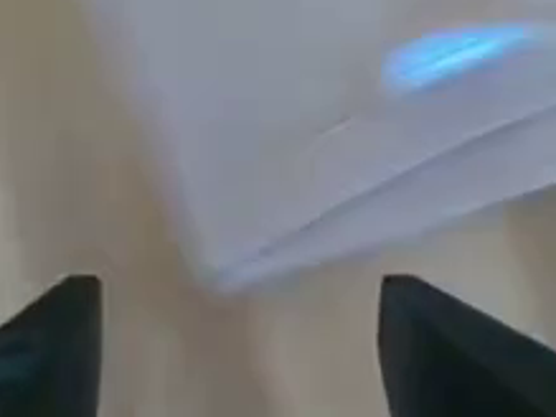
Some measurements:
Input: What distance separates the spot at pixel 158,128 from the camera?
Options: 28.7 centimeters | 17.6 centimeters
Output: 17.6 centimeters
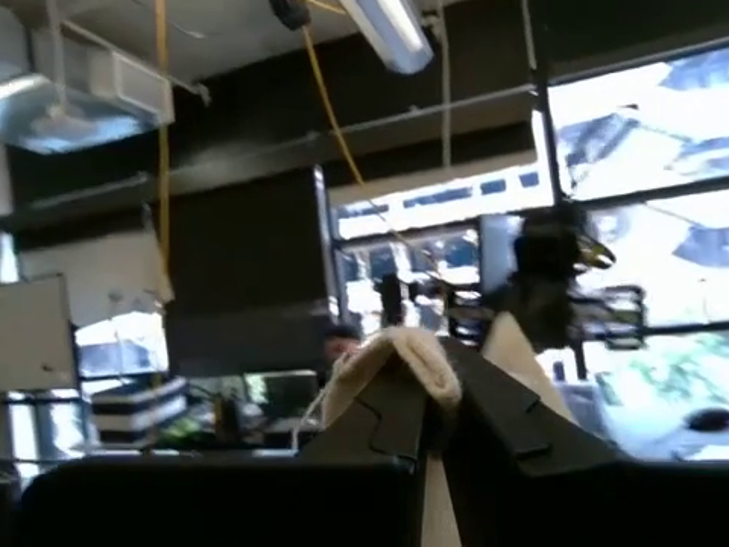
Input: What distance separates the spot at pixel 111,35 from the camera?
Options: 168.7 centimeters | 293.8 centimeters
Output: 293.8 centimeters
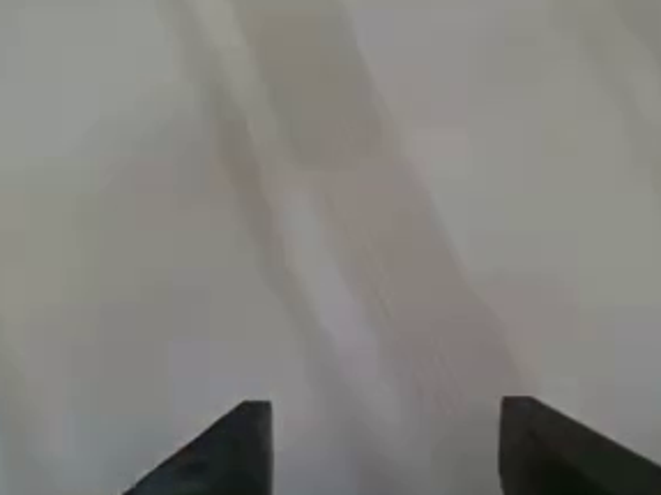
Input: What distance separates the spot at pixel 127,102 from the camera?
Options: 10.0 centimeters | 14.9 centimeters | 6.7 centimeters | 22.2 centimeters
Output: 14.9 centimeters
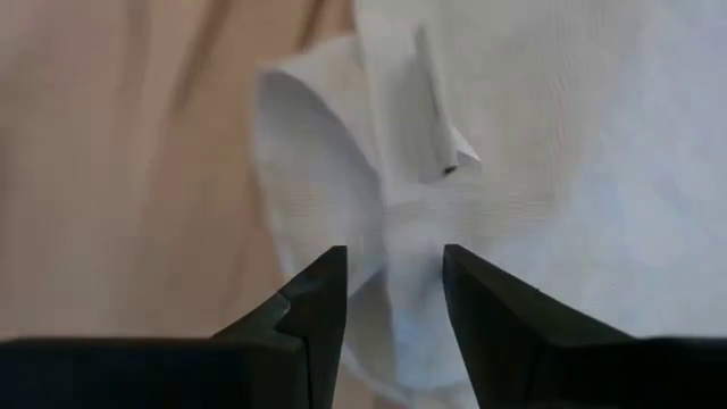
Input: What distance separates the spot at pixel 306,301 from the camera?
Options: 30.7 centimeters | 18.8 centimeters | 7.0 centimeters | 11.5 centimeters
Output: 7.0 centimeters
